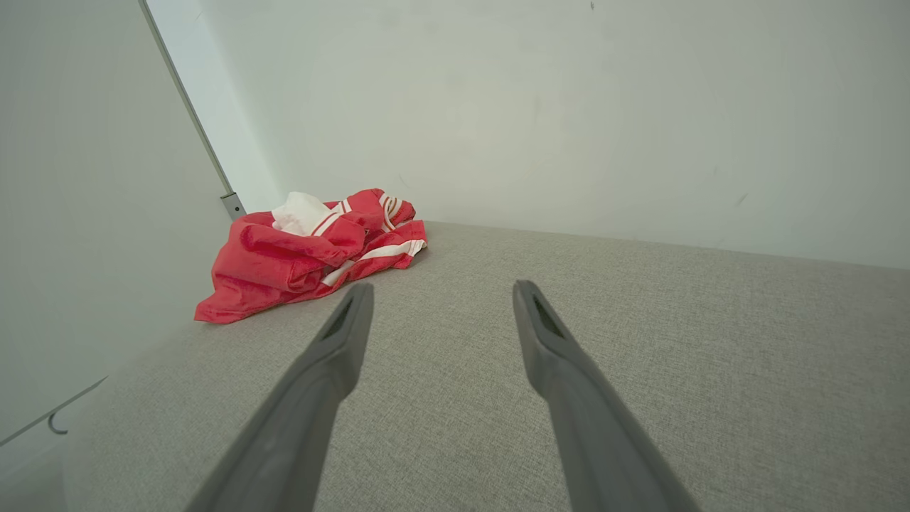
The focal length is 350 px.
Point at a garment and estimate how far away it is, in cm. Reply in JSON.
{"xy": [311, 246], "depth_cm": 36.0}
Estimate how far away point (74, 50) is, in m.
0.673
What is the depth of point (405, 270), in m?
0.380
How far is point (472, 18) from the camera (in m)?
0.499
